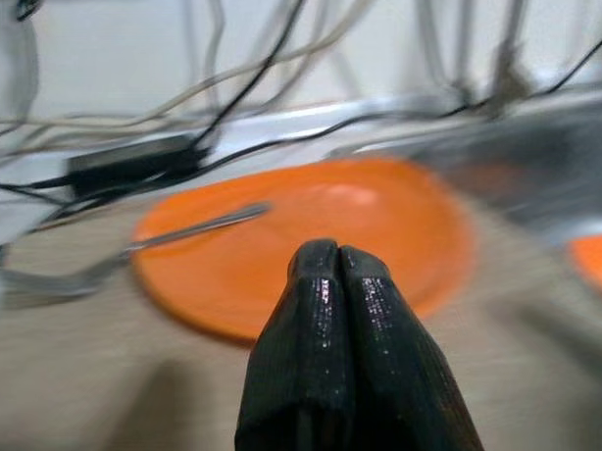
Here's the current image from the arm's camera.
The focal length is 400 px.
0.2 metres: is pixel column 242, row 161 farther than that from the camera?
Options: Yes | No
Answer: Yes
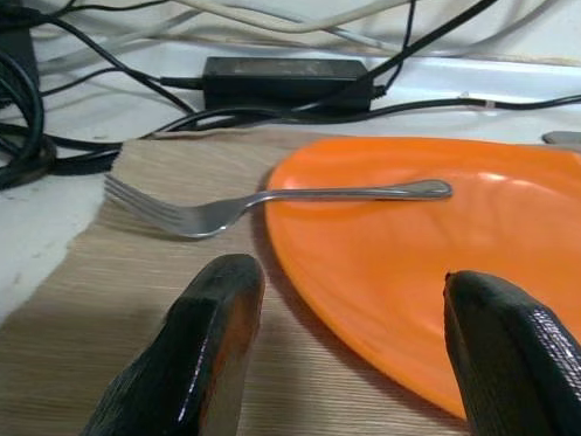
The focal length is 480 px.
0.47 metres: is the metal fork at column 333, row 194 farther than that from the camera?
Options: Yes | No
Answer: No
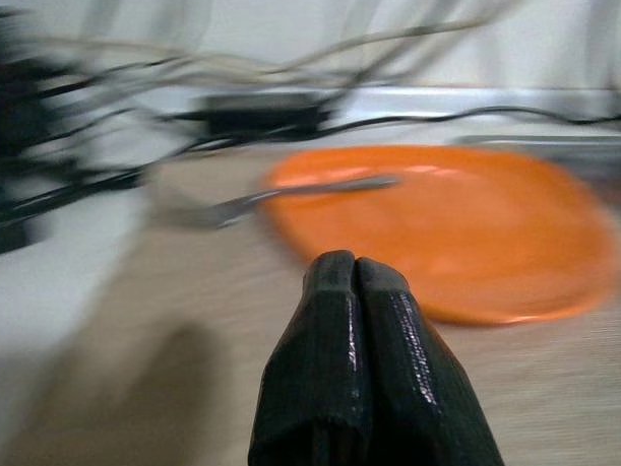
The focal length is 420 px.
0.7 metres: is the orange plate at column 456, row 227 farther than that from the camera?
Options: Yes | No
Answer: No
